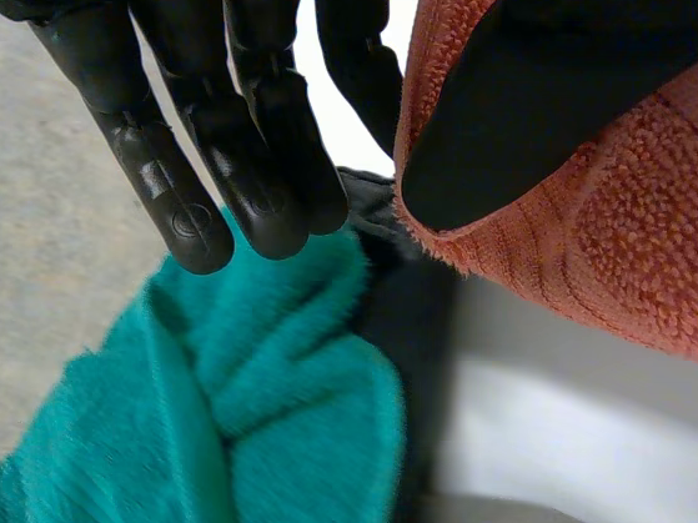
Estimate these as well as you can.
Input: Pixel column 366, row 358 — depth?
Output: Looks like 17.6 cm.
Input: Pixel column 362, row 335 — depth?
Output: Looks like 18.9 cm.
Input: Pixel column 55, row 265 — depth?
Output: Looks like 51.3 cm.
Input: Pixel column 21, row 209 — depth?
Output: Looks like 49.1 cm.
Input: Pixel column 61, row 146 — depth?
Output: Looks like 50.3 cm.
Input: Pixel column 521, row 462 — depth?
Output: Looks like 17.3 cm.
Input: From where this photo was taken, how far away is pixel column 597, row 479?
Output: Close to 15.6 cm.
Input: Not the pixel distance, the real one: how far is pixel column 362, row 335 from pixel column 21, row 209?
Output: About 46.4 cm, straight-line.
